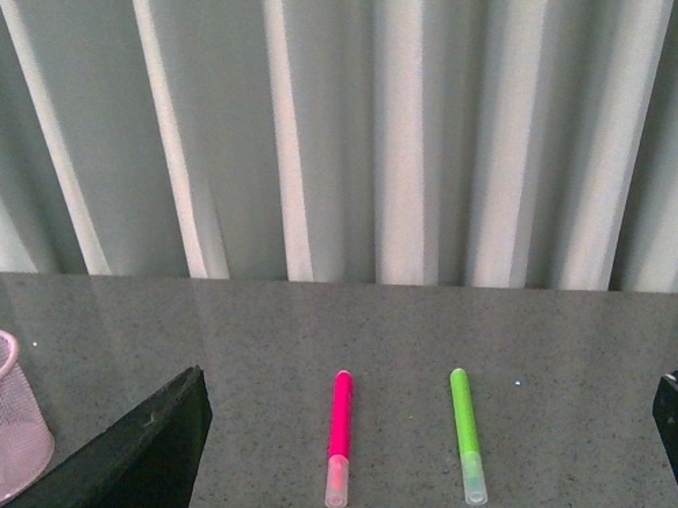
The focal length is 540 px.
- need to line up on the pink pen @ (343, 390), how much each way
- Relative to where the gripper currently aims, the pink pen @ (343, 390) lies 40 mm left and 264 mm down.
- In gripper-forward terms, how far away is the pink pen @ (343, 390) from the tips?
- Only counting the approach direction, the pink pen @ (343, 390) is forward of the fingertip plane by 281 mm.
